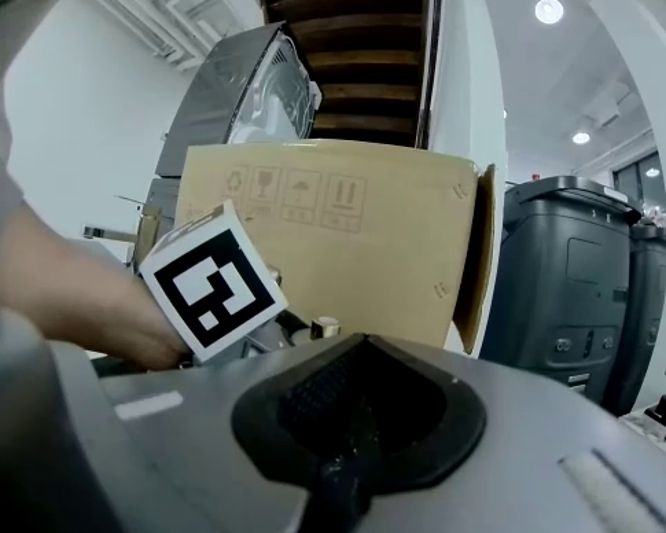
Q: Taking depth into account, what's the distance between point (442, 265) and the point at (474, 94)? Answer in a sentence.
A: distance from point (442, 265) to the point at (474, 94) is roughly 500 millimetres
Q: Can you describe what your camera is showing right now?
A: A person's arm is beside a cube with a black and white marker, in front of a large cardboard box, with dark grey plastic bins to the right.
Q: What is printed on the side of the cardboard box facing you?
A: A row of packaging and handling symbols
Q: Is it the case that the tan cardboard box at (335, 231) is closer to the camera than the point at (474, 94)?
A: yes
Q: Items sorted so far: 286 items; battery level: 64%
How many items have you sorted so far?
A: 286 items
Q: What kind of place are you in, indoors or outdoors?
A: Indoors, in a white-walled room
